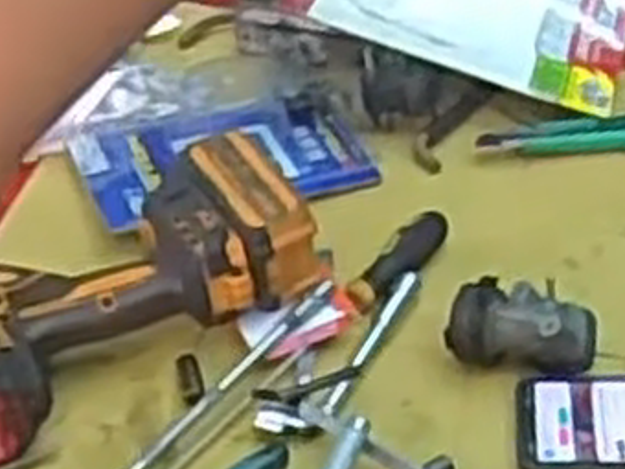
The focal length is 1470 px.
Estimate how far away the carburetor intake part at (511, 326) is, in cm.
96.9
